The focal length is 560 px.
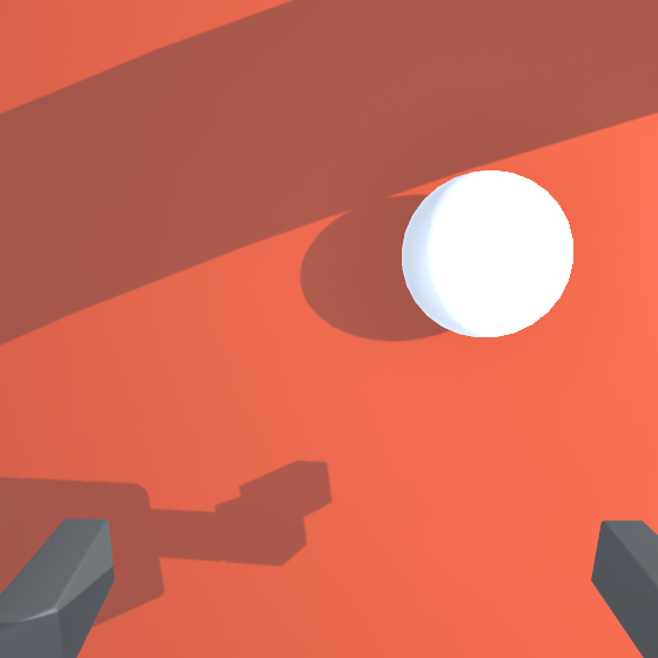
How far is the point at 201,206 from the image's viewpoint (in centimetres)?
21.3

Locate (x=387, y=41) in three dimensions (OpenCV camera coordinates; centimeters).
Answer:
(2.0, -9.8, 19.3)

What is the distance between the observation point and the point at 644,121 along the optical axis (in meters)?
0.179

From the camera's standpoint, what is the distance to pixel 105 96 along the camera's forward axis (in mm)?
218

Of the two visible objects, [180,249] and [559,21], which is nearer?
[559,21]

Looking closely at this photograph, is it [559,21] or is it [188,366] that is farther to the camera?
[188,366]

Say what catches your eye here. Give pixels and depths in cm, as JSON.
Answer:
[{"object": "ball", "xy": [487, 254], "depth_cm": 14.6}]

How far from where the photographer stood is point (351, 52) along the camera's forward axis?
0.643 ft

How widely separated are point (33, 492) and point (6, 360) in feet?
0.190

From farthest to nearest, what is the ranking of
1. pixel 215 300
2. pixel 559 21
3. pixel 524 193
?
pixel 215 300, pixel 559 21, pixel 524 193

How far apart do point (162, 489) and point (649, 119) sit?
0.219m

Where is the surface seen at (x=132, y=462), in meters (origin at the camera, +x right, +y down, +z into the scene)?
(-0.080, 0.054, 0.230)

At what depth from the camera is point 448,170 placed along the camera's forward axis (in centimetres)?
19.3

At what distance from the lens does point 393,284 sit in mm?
201

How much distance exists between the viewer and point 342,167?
20.1 cm

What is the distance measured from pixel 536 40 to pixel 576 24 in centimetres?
1.3

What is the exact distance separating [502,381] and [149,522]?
0.495 feet

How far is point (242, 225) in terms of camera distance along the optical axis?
0.211m
